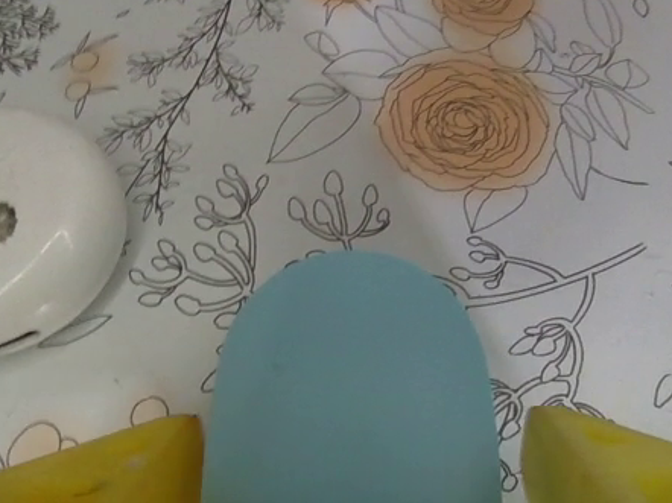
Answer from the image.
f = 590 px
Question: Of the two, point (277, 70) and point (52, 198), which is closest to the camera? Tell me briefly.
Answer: Should be point (52, 198).

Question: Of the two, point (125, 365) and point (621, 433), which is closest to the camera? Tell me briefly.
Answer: Should be point (621, 433).

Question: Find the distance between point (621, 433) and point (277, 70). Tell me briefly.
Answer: approx 11 cm

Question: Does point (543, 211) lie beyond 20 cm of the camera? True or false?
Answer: false

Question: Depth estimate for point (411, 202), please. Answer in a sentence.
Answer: I'd say 12 cm.

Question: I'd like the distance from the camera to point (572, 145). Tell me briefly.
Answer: Depth: 13 cm.

